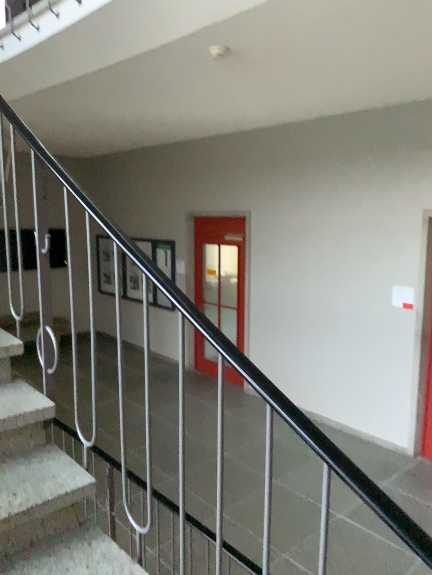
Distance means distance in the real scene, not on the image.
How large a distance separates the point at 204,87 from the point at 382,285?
8.51 feet

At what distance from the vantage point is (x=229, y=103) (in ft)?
14.4

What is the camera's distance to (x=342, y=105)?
461 cm

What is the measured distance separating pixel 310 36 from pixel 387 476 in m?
4.01

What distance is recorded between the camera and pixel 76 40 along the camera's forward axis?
10.3 feet

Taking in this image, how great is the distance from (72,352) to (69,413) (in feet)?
0.78

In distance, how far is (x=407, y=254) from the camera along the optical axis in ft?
15.1

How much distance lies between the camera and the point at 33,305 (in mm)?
1970

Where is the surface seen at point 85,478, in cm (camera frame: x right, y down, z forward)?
(-42, 64, 156)

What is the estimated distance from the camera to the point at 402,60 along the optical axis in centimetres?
316

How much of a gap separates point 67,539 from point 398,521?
109 cm

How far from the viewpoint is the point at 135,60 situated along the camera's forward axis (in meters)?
3.17

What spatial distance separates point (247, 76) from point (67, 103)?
1.75 metres

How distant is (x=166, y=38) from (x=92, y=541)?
102 inches

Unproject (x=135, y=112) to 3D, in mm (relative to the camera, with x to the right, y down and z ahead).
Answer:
(-781, -1651, 4691)

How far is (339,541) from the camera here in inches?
138

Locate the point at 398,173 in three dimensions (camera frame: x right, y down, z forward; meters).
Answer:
(1.77, -1.05, 4.65)

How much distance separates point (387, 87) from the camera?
3.86 m
